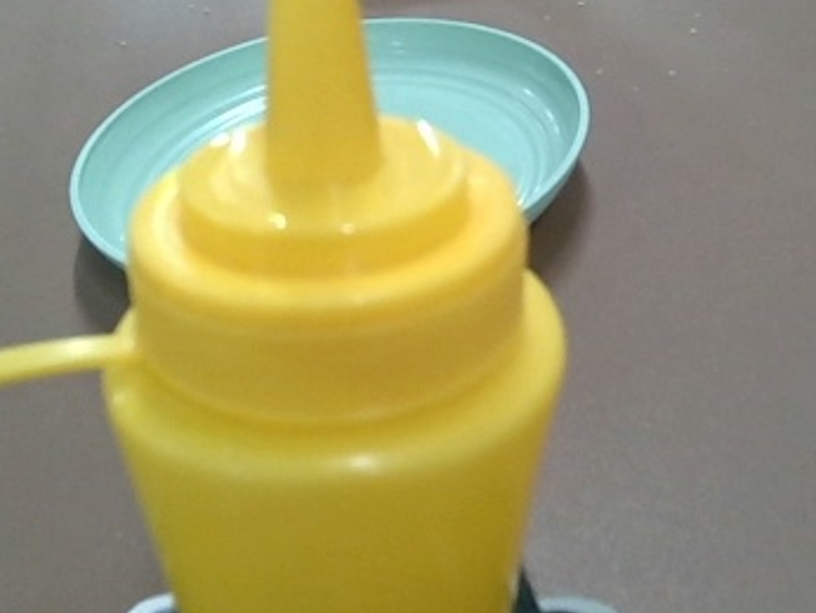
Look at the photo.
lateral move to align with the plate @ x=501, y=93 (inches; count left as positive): -1.4
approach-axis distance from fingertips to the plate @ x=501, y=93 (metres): 0.243
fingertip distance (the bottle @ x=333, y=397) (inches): 4.3
